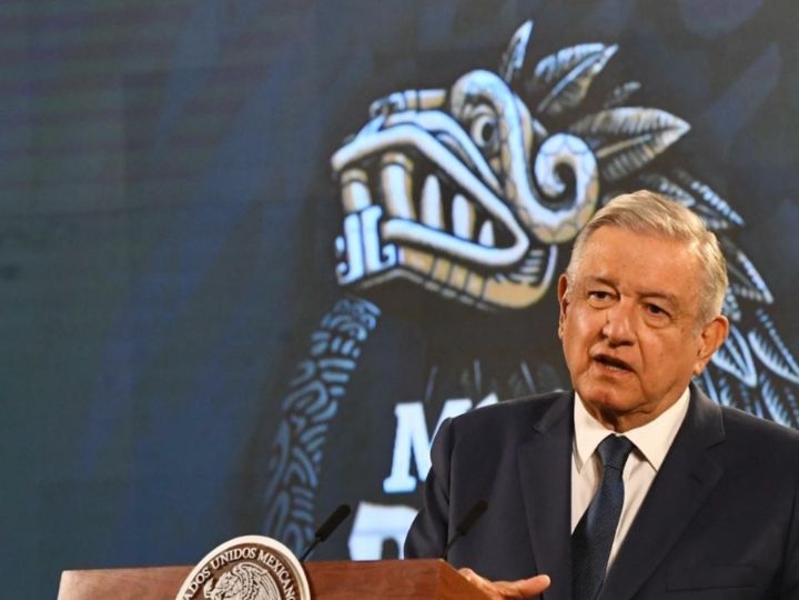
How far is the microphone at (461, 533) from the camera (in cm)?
492.2
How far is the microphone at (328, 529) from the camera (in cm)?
464.1
